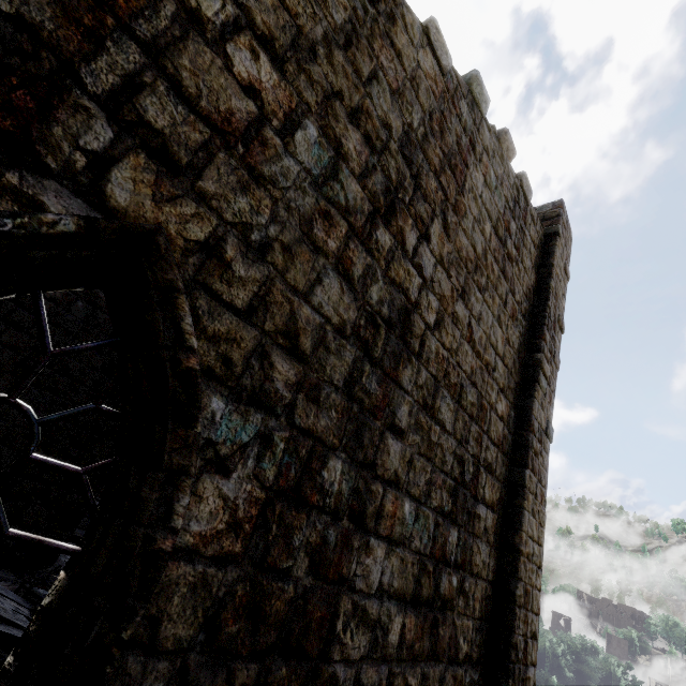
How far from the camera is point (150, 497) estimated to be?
1.98m

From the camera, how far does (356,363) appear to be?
3236mm

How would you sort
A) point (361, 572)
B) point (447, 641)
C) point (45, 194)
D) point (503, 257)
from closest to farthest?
1. point (45, 194)
2. point (361, 572)
3. point (447, 641)
4. point (503, 257)

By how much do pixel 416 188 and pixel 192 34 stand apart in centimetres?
275

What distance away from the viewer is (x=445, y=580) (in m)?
4.12

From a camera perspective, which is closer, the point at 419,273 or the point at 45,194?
the point at 45,194

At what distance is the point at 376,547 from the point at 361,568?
25cm

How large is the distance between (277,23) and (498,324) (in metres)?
5.14

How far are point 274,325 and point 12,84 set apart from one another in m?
1.77

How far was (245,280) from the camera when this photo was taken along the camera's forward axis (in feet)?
7.97

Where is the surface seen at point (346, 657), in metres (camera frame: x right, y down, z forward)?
(0.03, 2.64, 2.88)

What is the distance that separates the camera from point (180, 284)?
208cm

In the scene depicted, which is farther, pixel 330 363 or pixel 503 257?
pixel 503 257

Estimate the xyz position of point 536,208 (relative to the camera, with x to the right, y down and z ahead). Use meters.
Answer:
(5.16, -3.59, 9.15)

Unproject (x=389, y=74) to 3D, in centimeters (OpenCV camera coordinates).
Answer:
(53, -303, 387)

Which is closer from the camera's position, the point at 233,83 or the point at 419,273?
the point at 233,83

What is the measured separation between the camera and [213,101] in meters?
2.30

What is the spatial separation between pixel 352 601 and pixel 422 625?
4.46 feet

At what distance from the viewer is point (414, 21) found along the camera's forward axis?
431 cm

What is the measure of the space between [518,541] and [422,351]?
3677 millimetres

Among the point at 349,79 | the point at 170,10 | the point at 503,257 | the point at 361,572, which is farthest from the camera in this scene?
the point at 503,257

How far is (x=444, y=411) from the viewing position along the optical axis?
4414mm

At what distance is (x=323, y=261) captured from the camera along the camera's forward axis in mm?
3002
